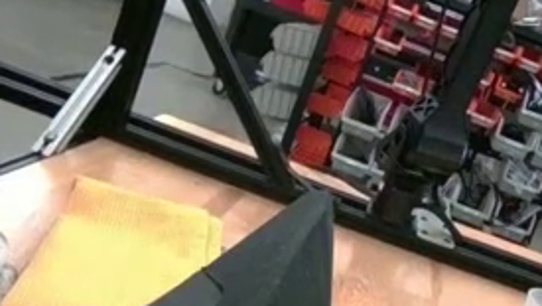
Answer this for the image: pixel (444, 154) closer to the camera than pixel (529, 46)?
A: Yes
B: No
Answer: A
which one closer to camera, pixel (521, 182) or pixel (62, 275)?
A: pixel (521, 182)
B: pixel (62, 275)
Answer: B
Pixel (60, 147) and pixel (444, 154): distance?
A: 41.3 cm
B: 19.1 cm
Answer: A
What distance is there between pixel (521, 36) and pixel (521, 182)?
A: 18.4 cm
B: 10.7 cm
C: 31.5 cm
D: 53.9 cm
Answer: D
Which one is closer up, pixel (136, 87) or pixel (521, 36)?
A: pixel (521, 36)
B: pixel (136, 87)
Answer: B
